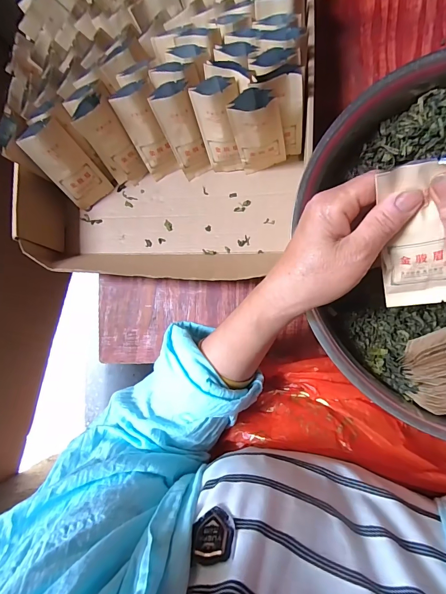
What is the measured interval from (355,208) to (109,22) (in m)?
0.34

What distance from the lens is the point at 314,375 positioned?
34.4cm

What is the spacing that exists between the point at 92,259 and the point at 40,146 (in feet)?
0.43

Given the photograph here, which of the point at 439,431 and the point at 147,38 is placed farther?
the point at 147,38

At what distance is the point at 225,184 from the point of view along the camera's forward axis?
42.2 centimetres

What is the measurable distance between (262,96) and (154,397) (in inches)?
11.80

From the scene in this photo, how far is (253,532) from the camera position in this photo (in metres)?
0.20

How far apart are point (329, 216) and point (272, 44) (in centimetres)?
20.4

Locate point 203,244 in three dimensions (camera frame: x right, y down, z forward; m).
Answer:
(-0.024, -0.065, 0.421)

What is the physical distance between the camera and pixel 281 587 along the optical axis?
0.620ft

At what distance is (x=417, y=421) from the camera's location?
280 millimetres

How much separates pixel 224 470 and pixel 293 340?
0.19 m

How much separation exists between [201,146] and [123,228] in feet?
0.47

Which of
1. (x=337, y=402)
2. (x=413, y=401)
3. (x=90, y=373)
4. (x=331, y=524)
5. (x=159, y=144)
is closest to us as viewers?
(x=331, y=524)

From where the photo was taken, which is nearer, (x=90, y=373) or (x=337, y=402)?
(x=337, y=402)

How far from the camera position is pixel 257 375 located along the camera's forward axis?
1.064ft

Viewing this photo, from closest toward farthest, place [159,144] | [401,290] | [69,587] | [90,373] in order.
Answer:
1. [69,587]
2. [401,290]
3. [159,144]
4. [90,373]

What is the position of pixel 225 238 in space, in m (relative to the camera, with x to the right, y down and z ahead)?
(0.003, -0.073, 0.418)

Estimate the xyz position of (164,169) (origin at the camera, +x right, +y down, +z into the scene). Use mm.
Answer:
(-74, -161, 426)

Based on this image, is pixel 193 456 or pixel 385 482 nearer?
pixel 385 482

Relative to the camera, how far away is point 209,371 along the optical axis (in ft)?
0.93

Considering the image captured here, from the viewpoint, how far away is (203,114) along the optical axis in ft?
1.15

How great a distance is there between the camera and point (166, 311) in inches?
16.71
